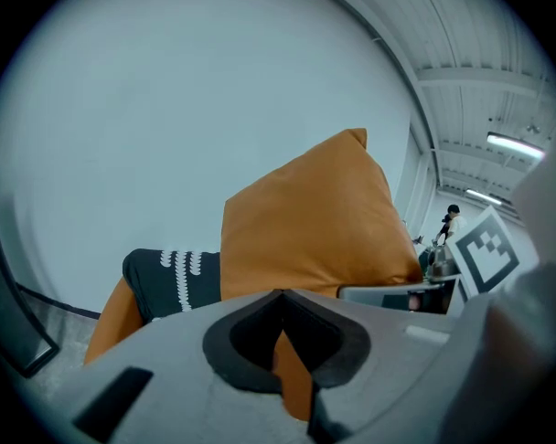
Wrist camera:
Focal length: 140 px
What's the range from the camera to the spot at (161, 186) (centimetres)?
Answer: Approximately 46.0 cm.
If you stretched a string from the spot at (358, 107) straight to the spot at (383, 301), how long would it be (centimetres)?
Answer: 114.5 cm
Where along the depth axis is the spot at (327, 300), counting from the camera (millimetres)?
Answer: 84 mm.
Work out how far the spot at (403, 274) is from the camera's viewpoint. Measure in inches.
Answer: Roughly 4.1 in from the viewpoint.
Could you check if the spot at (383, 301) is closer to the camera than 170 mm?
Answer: yep
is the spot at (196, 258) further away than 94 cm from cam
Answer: nope
